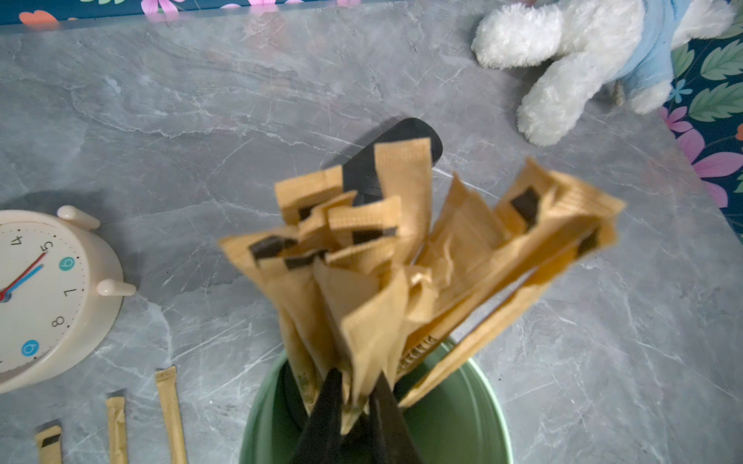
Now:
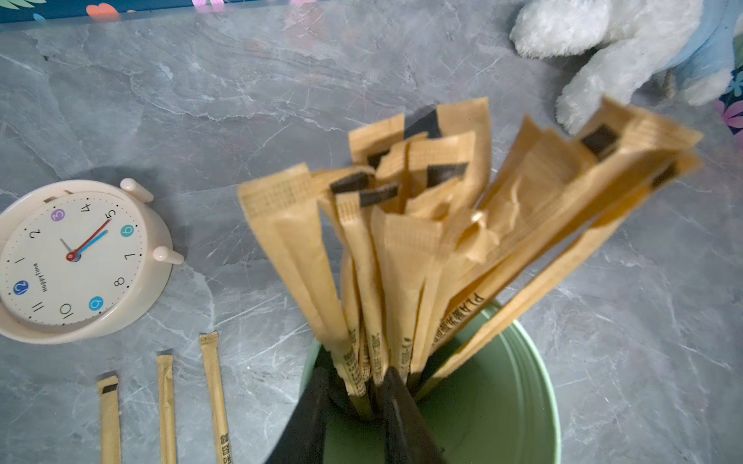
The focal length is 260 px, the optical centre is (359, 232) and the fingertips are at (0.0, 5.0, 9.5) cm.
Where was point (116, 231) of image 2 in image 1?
[54, 265]
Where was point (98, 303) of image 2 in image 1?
[33, 348]
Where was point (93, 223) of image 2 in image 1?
[26, 257]
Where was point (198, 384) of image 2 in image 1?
[155, 425]
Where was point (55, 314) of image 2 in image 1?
out of view
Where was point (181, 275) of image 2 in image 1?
[133, 306]
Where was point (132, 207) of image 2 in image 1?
[71, 237]
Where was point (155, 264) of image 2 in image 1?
[100, 299]
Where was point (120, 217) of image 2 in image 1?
[58, 248]
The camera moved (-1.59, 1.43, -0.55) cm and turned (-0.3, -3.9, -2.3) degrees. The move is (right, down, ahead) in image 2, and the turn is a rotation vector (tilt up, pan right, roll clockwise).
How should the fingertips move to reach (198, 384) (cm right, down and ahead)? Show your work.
In image 1: (155, 425)
Lens distortion: small
With the camera's turn undone = (155, 425) rotated by (0.3, 3.9, 2.3) degrees = (176, 406)
Parallax in x = 176 - 198 = -22 px
Pixels from centre = 176 - 359 = -183 px
Depth = (focal length × move right - pixels from centre × move ahead) / parallax = (260 × (-1.59) - (-183) × (-0.55)) / (-22) = (-413.4 - 100.65) / (-22) = -514.05 / (-22) = 23.4 cm
Right of the camera ≈ -14.5 cm
Down from the camera ≈ 12.8 cm
From the fingertips = (right, down, depth) - fingertips = (-14.5, 12.8, 23.4) - (0.0, 5.0, 9.5) = (-14.5, 7.8, 13.9) cm
Between the fingers? no
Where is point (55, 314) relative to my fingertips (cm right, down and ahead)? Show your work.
In image 1: out of view, so can't triangulate
Depth by eye ≈ 20.3 cm
Right of the camera ≈ -23.8 cm
Down from the camera ≈ 6.0 cm
From the fingertips = (right, down, depth) - fingertips = (-23.8, 6.0, 20.3) - (0.0, 5.0, 9.5) = (-23.8, 1.0, 10.8) cm
Between the fingers? no
